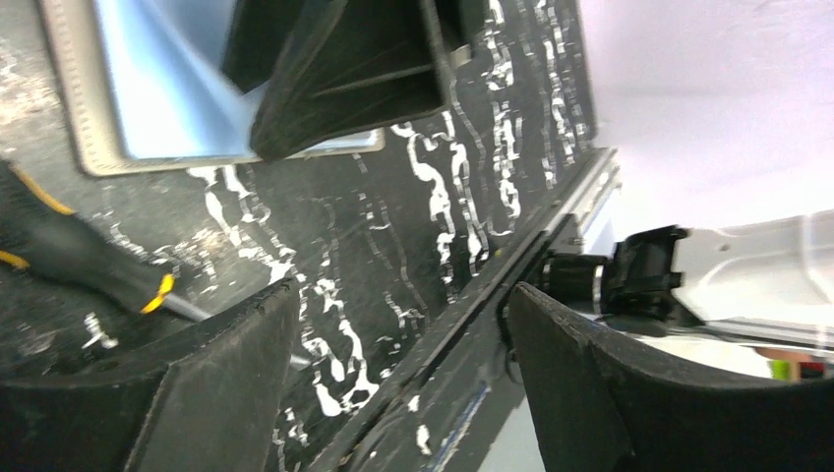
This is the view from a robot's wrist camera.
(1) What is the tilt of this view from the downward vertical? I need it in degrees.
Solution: 50
